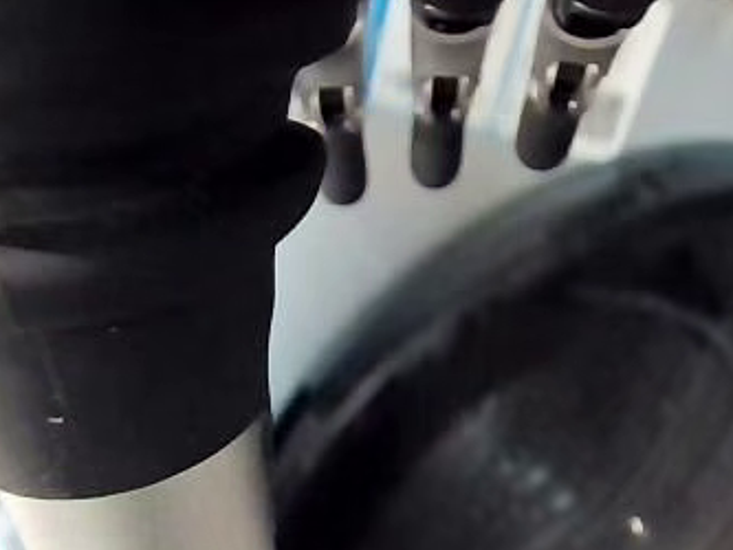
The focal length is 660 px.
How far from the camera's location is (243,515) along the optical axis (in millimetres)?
81

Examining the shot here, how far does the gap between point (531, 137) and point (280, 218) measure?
113 millimetres

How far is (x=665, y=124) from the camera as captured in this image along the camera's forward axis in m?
0.25

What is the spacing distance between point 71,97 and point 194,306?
0.02 m

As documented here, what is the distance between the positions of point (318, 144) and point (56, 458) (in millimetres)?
38

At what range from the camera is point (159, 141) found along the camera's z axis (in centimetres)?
5.1

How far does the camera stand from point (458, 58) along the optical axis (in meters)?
0.13

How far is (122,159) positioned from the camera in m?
0.05

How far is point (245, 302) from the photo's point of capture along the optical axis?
0.07 metres

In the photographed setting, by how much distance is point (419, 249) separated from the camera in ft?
0.75

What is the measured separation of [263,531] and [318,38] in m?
0.06

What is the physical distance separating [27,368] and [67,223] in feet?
0.05

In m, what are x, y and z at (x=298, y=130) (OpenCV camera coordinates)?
(-0.006, -0.013, 0.063)

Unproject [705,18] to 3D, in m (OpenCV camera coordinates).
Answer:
(0.137, -0.104, 0.256)

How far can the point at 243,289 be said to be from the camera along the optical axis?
0.211 ft

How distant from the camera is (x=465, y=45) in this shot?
5.10 inches

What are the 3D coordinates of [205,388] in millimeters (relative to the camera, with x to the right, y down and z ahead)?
(-16, 11, 68)
